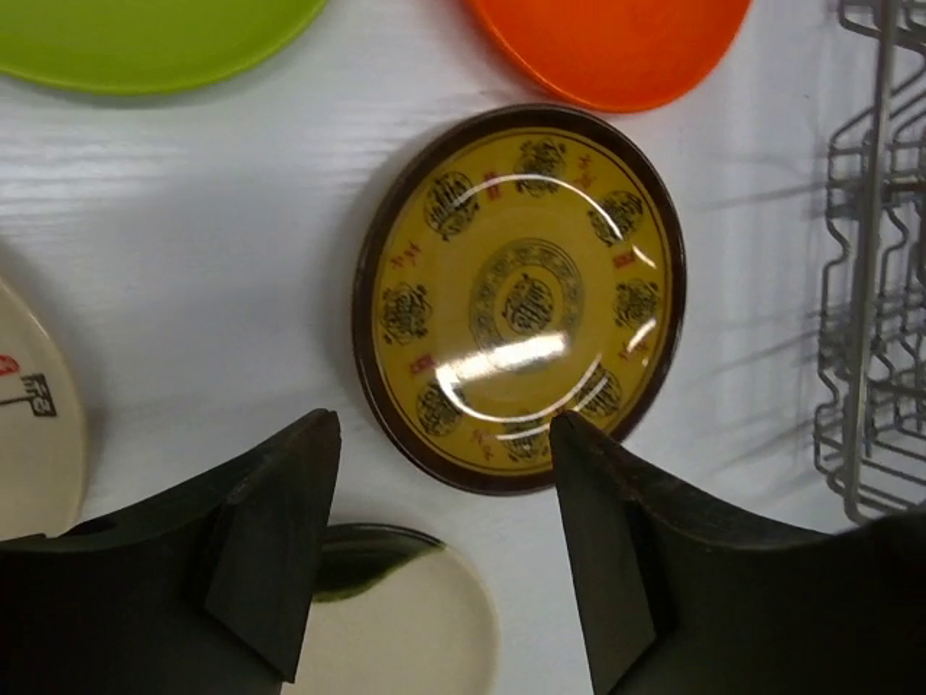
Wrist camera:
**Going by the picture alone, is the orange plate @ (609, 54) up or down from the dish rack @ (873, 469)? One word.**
Up.

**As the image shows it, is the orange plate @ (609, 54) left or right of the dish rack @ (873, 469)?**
Left.

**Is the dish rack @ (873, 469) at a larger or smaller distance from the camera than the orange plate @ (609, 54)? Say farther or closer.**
Farther.

